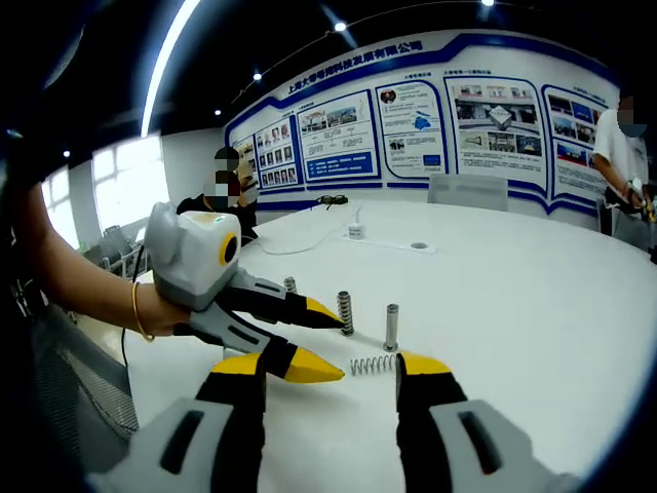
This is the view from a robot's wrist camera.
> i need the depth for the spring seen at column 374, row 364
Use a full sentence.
From where the picture was taken, the spring seen at column 374, row 364 is about 7.9 inches away.
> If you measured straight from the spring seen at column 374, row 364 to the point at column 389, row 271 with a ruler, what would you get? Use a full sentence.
The Euclidean distance from the spring seen at column 374, row 364 to the point at column 389, row 271 measures 8.5 inches.
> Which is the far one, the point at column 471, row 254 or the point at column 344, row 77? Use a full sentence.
Between the point at column 471, row 254 and the point at column 344, row 77, the object deeper in the scene is the point at column 344, row 77.
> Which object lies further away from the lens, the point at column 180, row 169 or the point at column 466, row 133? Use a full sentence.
Of the point at column 180, row 169 and the point at column 466, row 133, the one farther from the camera is the point at column 180, row 169.
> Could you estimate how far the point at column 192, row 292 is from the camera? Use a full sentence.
The camera is separated from the point at column 192, row 292 by 5.0 inches.
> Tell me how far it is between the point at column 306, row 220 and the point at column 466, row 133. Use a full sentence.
The distance of the point at column 306, row 220 from the point at column 466, row 133 is about 70.1 inches.
